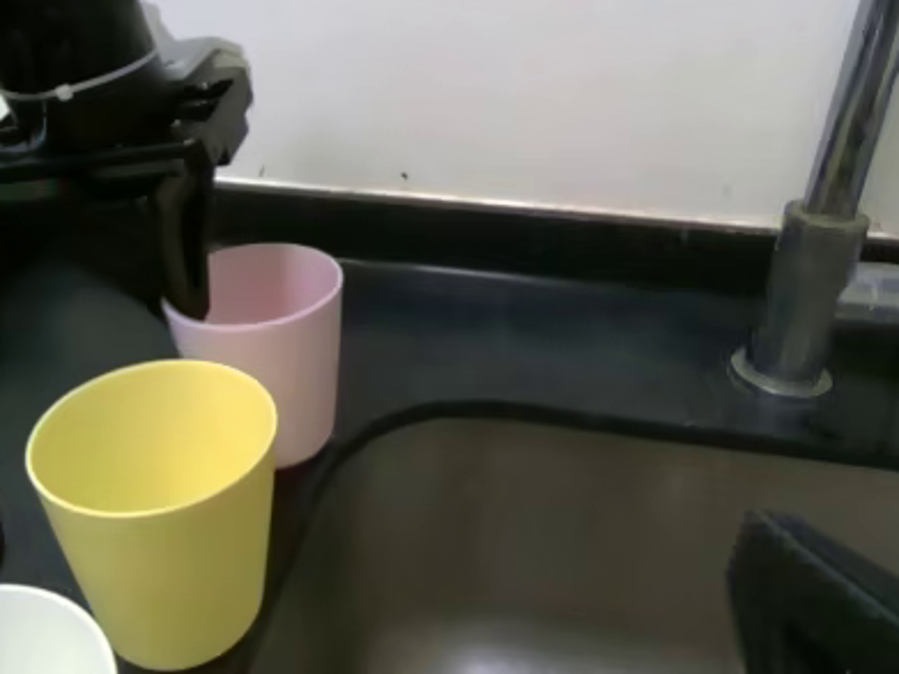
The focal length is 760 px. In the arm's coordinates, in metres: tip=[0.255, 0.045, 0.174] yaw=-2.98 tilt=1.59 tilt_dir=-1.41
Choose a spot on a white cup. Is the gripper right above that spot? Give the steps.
White cup: at (51, 638)
Where the gripper would land: below the picture
Error right in the picture ≈ -0.112 m
Error up in the picture ≈ 0.096 m
Picture right, in the arm's axes = (cos(yaw), sin(yaw)) = (cos(-2.98), sin(-2.98)) = (-0.987, -0.161)
Picture up, in the arm's axes = (-sin(yaw), cos(yaw)) = (0.161, -0.987)
Move = error right · picture right + error up · picture up = -0.112 · (-0.987, -0.161) + 0.096 · (0.161, -0.987) = (0.126, -0.077) m
Target = tip + move = (0.255, 0.045) + (0.126, -0.077) = (0.381, -0.032) m
Distance to move = √(0.126² + (-0.077)²) = 0.148 m
Lined up (within 0.02 m)? 0.148 ≥ 0.02, so no
